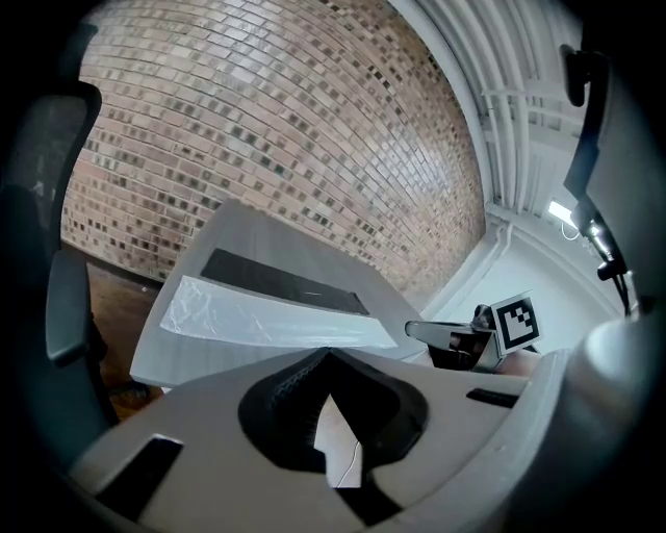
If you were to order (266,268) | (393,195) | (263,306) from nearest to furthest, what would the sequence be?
(263,306), (266,268), (393,195)

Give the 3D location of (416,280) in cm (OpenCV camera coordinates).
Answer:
(91.5, 18.9, 157.8)

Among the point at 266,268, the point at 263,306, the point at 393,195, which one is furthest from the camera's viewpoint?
the point at 393,195

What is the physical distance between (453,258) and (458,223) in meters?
0.56

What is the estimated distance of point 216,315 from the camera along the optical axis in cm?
18.0

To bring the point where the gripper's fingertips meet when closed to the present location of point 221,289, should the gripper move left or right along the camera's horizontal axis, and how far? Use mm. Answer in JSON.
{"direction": "left", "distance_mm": 186}

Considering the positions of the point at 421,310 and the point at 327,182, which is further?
the point at 421,310

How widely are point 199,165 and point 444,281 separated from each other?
8.914ft

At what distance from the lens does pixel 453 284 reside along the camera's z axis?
6.372ft

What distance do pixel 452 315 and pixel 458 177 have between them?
1.73 metres

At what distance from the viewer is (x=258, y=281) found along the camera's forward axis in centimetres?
29.4

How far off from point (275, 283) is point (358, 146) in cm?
74.8

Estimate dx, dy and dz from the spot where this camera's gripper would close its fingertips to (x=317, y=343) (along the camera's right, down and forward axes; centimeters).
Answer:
(-3.3, 8.5, 14.3)

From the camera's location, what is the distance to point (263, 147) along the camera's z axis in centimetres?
52.8

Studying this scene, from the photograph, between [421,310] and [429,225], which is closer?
[429,225]

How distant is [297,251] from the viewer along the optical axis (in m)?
0.54

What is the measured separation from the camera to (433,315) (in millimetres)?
1990

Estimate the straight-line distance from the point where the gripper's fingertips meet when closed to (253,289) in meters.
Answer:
0.22

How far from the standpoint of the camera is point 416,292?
1726mm

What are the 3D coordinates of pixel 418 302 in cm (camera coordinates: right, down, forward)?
(116.2, 53.0, 192.4)

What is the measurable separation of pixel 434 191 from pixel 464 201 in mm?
588

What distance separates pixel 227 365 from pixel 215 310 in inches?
3.18

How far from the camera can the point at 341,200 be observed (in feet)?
2.59

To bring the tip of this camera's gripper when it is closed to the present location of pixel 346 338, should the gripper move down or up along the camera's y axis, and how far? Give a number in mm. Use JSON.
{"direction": "down", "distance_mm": 103}

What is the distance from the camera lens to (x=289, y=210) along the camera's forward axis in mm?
721

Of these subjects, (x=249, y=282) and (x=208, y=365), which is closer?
(x=208, y=365)

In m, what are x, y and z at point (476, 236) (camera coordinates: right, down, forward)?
(2.007, -0.369, 1.726)
